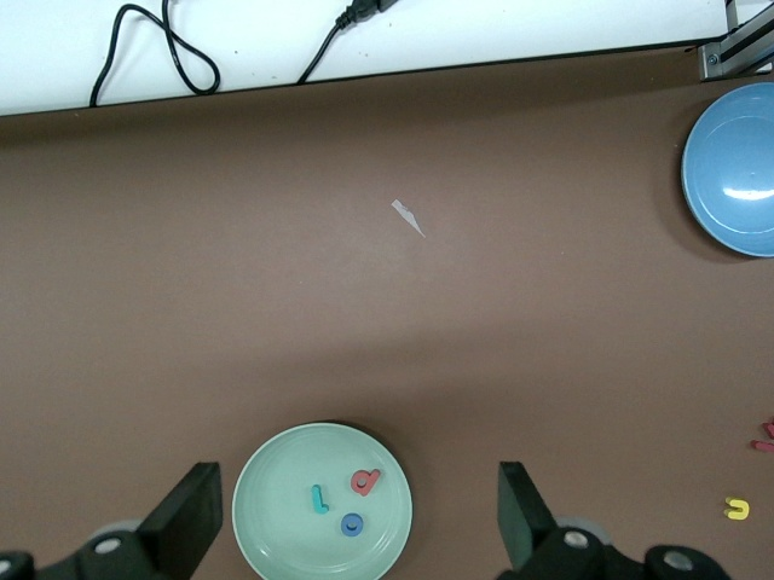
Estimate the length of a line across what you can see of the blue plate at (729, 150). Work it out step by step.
Actual size ≈ 17.7 cm
Edge pixels: (728, 93), (728, 245)
Apparent size = 245 - 93 = 152 px
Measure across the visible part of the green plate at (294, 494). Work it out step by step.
Actual size ≈ 19.5 cm
Edge pixels: (234, 501), (410, 501)
Apparent size = 410 - 234 = 176 px
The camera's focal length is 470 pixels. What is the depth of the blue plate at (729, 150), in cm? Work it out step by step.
Distance from the camera = focal length · actual size / apparent size = 470 · 17.7 / 152 = 54.7 cm
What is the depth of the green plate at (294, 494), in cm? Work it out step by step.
Distance from the camera = focal length · actual size / apparent size = 470 · 19.5 / 176 = 52.1 cm
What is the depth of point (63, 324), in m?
0.530
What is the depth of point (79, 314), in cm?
53.0
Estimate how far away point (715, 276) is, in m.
0.553
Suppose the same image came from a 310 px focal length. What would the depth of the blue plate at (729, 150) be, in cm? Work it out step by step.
Distance from the camera = focal length · actual size / apparent size = 310 · 17.7 / 152 = 36.1 cm
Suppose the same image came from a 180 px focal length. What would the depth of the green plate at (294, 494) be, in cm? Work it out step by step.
Distance from the camera = focal length · actual size / apparent size = 180 · 19.5 / 176 = 19.9 cm
